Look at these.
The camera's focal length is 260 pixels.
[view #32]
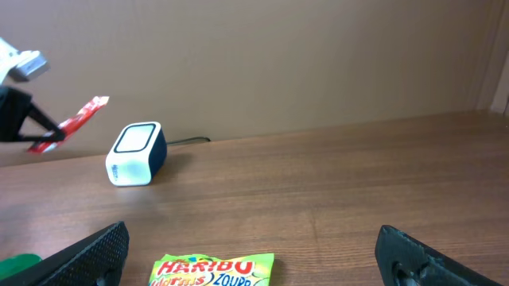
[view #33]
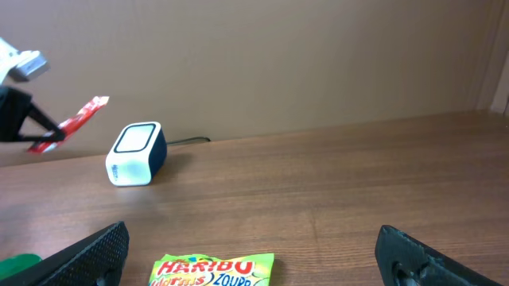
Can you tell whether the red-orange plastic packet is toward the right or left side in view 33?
left
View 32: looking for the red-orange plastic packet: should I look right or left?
left
